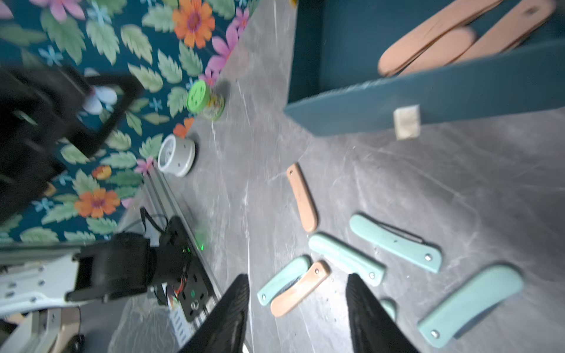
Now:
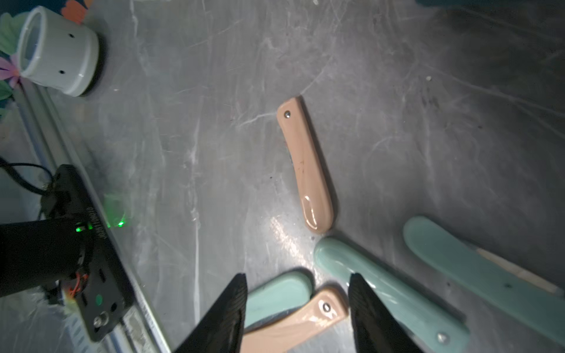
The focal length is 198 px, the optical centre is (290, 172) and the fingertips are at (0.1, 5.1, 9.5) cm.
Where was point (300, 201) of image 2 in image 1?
[300, 216]
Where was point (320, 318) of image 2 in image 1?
[314, 278]
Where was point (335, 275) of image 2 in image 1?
[320, 253]
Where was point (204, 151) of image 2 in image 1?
[250, 197]
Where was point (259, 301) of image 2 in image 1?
[282, 275]
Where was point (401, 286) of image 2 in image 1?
[352, 252]
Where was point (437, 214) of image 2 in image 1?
[366, 212]
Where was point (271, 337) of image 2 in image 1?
[289, 294]
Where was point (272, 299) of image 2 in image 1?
[289, 273]
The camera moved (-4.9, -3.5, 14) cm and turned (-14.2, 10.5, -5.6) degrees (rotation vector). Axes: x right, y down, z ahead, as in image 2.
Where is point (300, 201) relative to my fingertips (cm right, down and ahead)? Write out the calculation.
Match in image 1: (300, 216)
Lens distortion: small
Without the rotation = (300, 216) rotated by (14.2, -10.5, 5.6) degrees = (262, 165)
Shift in x = 262 - 300 = -38 px
Pixels from centre = 262 - 290 = -28 px
Depth = (focal length * move right - pixels from centre * move ahead) / shift = (198 * (-4.9) - (-28) * 14) / (-38) = (-970.2 - (-392)) / (-38) = -578.2 / (-38) = 15.2 cm
Right of the camera = (x - centre x) * depth / focal length = (300 - 290) * 15.2 / 198 = 0.8 cm
Down from the camera = (y - centre y) * depth / focal length = (201 - 172) * 15.2 / 198 = 2.2 cm
From the fingertips = (right, down, depth) - fingertips = (0.8, 2.2, 15.2) - (0.1, 5.1, 9.5) = (0.7, -2.9, 5.7) cm
Between the fingers? no
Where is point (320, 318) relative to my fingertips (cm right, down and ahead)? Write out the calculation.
Match in image 1: (314, 278)
Lens distortion: small
Without the rotation = (314, 278) rotated by (14.2, -10.5, 5.6) degrees = (270, 221)
Shift in y = 221 - 318 = -97 px
Pixels from centre = 221 - 172 = 49 px
Depth = (focal length * move down - pixels from centre * move ahead) / shift = (198 * (-3.5) - 49 * 14) / (-97) = (-693 - 686) / (-97) = -1379 / (-97) = 14.2 cm
Right of the camera ≈ 2.1 cm
Down from the camera ≈ 9.8 cm
From the fingertips = (right, down, depth) - fingertips = (2.1, 9.8, 14.2) - (0.1, 5.1, 9.5) = (2.0, 4.7, 4.7) cm
Between the fingers? no
